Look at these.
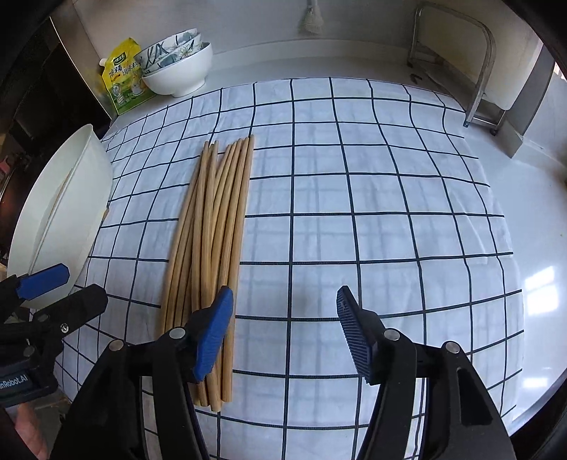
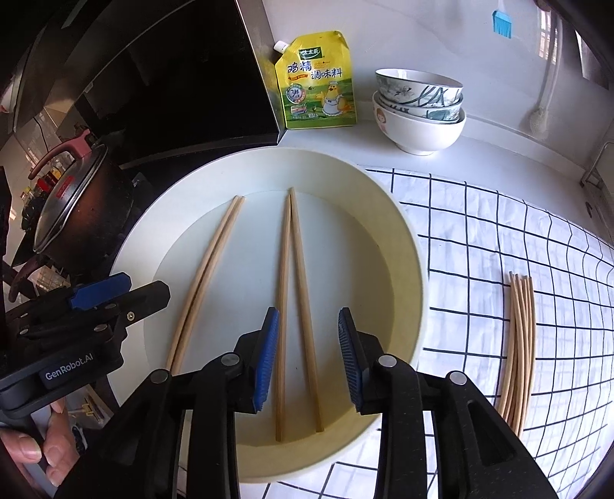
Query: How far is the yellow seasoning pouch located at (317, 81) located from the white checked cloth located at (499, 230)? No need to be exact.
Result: 34 centimeters
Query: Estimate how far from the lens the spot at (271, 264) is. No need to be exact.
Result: 22 centimeters
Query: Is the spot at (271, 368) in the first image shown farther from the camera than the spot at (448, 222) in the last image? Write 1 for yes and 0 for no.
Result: 0
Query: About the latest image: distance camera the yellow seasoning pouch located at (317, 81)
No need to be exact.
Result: 30 centimeters
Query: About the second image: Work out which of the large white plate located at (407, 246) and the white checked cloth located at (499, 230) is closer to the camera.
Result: the large white plate
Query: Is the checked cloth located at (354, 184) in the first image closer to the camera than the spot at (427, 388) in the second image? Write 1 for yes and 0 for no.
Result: 0
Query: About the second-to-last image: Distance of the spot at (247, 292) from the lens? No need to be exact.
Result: 15 centimeters
